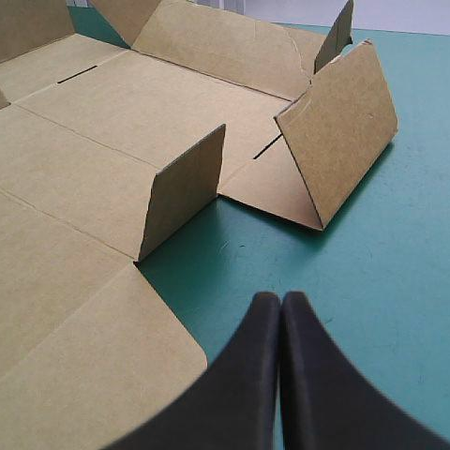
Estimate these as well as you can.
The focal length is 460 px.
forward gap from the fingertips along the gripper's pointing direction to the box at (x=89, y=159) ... 31.4 cm
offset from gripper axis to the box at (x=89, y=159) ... 17.4 cm to the left; 4.2 cm down
